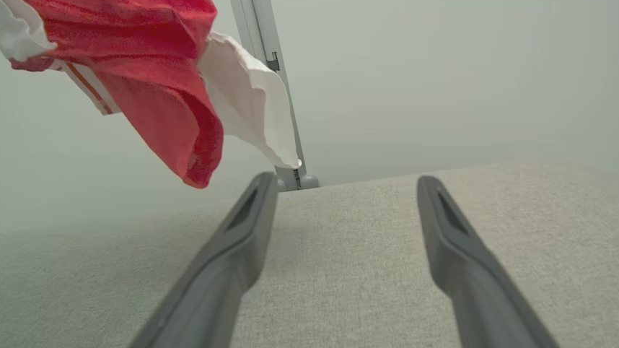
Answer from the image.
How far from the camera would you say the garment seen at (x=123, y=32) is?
The garment seen at (x=123, y=32) sits about 8.2 inches away.
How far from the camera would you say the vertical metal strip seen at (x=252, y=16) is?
The vertical metal strip seen at (x=252, y=16) sits about 24.6 inches away.
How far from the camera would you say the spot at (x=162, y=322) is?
The spot at (x=162, y=322) sits about 2.6 inches away.
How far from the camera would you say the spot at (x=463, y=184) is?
The spot at (x=463, y=184) sits about 15.3 inches away.
